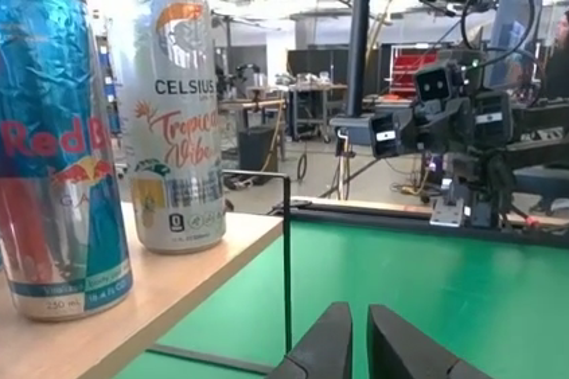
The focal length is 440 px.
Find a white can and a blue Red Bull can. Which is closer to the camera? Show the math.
White can: pixel (162, 46), depth ≈ 23.0 cm
Blue Red Bull can: pixel (30, 81), depth ≈ 16.5 cm
Compare the depths: 16.5 < 23.0
Closer to the camera: blue Red Bull can
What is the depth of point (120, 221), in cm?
20.8
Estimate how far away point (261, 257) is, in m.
0.64
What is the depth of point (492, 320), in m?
0.47
